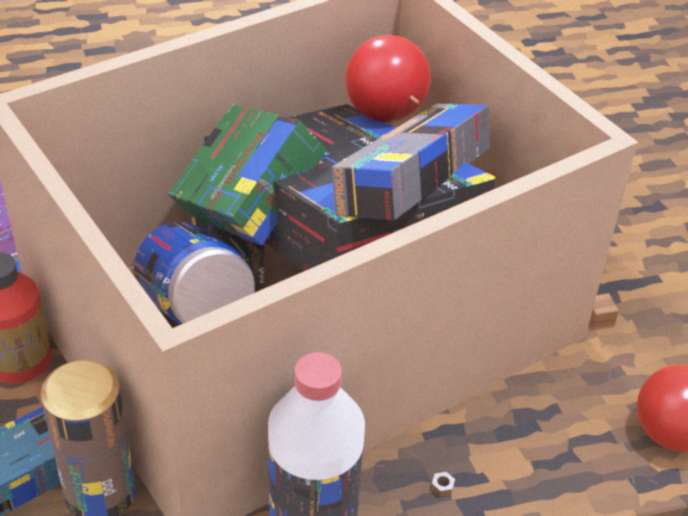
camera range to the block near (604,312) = 40.0 inches
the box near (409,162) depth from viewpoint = 32.9 inches
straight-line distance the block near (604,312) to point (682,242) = 6.1 inches
